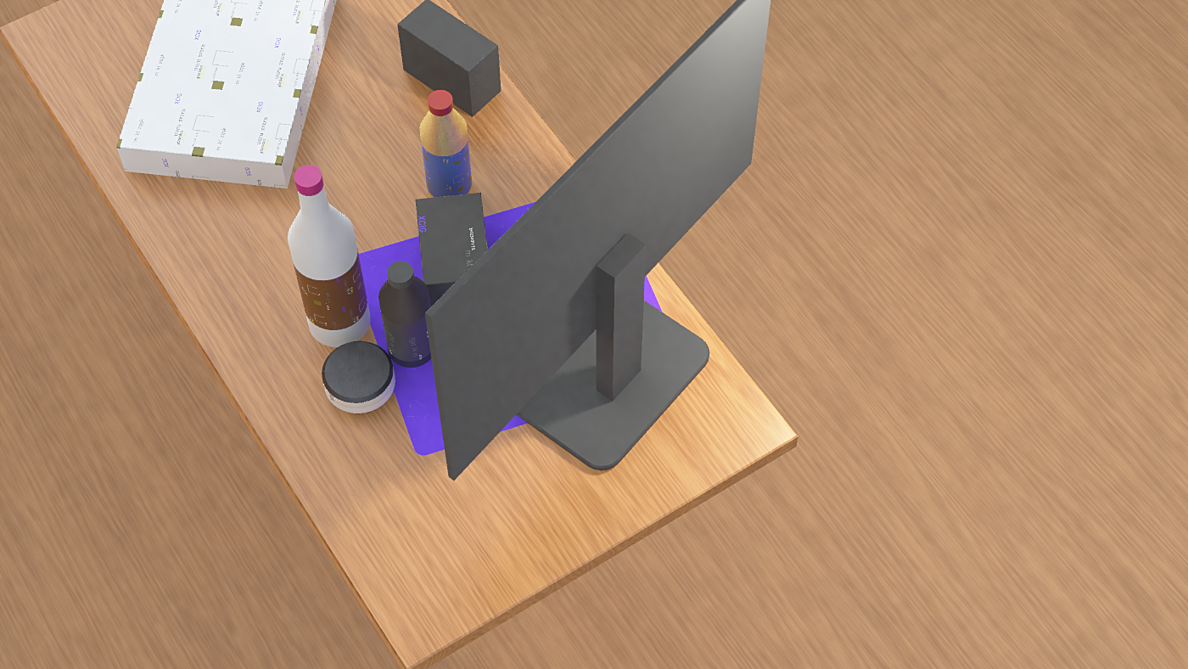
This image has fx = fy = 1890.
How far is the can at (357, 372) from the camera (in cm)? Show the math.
Physical size ~ 8.9 cm
Edge pixels: (350, 342), (367, 412)
Size in pixels = sqrt((367 - 350)**2 + (412 - 342)**2) = 72 px
Depth = focal length * physical size / size in pixels = 1890 * 8.9 / 72 = 233.6 cm
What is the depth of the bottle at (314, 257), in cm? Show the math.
Physical size ~ 7.4 cm
Edge pixels: (292, 262), (356, 248)
Size in pixels = sqrt((356 - 292)**2 + (262 - 248)**2) = 66 px
Depth = focal length * physical size / size in pixels = 1890 * 7.4 / 66 = 211.9 cm
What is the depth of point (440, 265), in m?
2.282
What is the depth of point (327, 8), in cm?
254.2
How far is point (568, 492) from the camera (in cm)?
220.1
